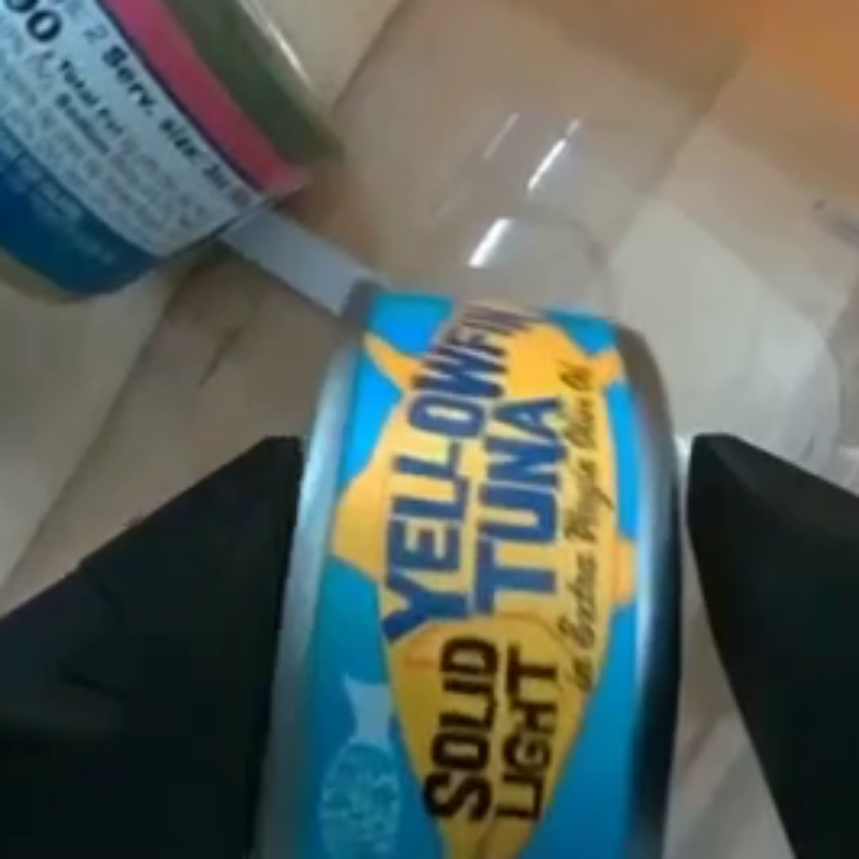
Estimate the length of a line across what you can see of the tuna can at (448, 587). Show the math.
Actual size ≈ 3.3 cm
Opposite edges: (292, 571), (675, 611)
Size in the image = √((675 - 292)² + (611 - 571)²) = 385 px
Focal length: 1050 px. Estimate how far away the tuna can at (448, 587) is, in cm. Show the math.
Depth = focal length × actual size / size in the image = 1050 × 3.3 / 385 = 9.0 cm
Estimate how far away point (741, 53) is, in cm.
18.2
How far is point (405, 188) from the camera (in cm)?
18.2
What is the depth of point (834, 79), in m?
0.18
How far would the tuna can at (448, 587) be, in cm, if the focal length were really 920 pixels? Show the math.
Depth = focal length × actual size / size in the image = 920 × 3.3 / 385 = 7.9 cm
